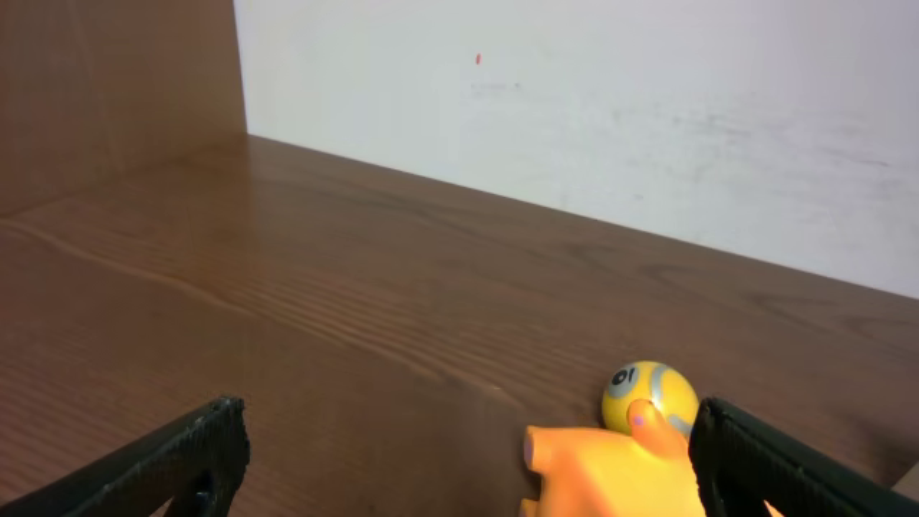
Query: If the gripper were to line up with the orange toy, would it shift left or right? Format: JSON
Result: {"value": "right"}
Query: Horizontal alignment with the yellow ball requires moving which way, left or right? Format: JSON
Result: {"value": "right"}
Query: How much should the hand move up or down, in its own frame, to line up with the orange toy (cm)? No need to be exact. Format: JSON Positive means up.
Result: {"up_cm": -11}
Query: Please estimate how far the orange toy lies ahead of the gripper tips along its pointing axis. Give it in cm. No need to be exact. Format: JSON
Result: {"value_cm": 8}
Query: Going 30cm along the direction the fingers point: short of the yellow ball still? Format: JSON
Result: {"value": false}
